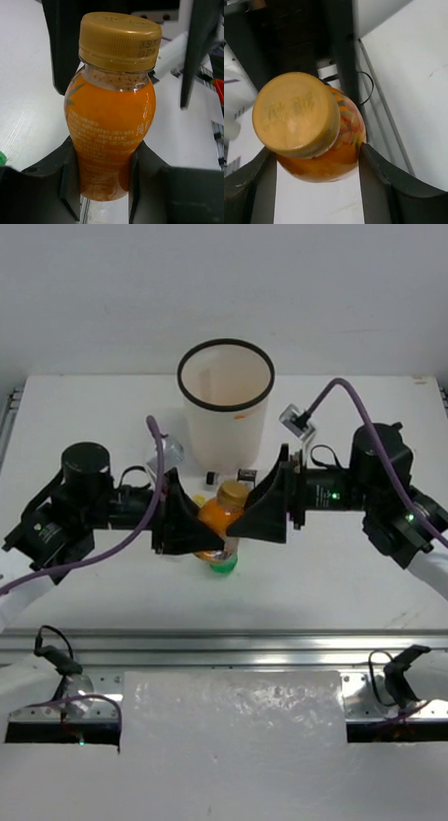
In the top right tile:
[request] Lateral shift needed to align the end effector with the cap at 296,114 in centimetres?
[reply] left: 1.0 cm
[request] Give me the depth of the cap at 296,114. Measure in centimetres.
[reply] 10.5 cm
